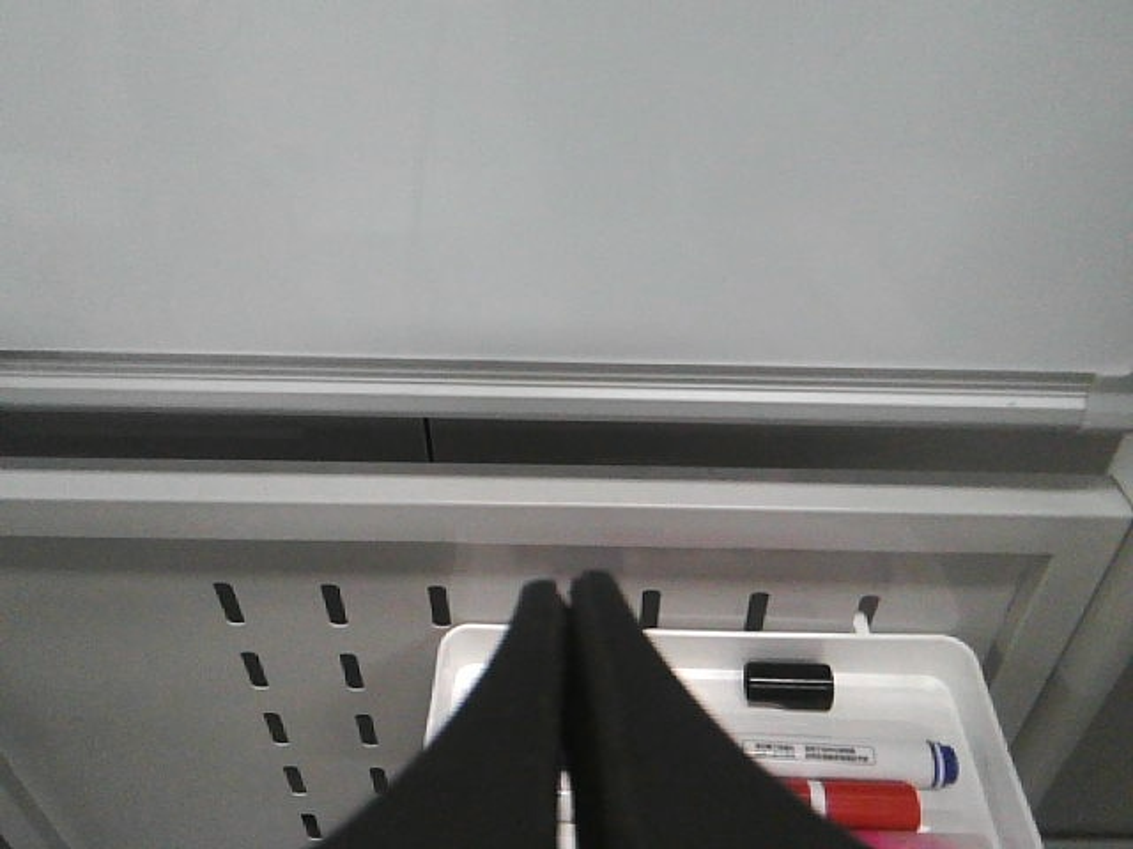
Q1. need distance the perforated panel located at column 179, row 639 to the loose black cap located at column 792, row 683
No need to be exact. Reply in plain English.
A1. The direct distance between the perforated panel located at column 179, row 639 and the loose black cap located at column 792, row 683 works out to 24 cm.

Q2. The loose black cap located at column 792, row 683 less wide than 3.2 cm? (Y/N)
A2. Y

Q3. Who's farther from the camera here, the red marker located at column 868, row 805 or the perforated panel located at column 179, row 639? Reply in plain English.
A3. Of the red marker located at column 868, row 805 and the perforated panel located at column 179, row 639, the more remote from the camera is the perforated panel.

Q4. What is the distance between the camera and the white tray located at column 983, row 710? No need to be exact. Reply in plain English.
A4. The white tray located at column 983, row 710 lies at roughly 31 cm from the camera.

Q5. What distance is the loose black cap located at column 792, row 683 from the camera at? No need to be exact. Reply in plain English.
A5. Relative to the camera, the loose black cap located at column 792, row 683 sits at a depth of 32 cm.

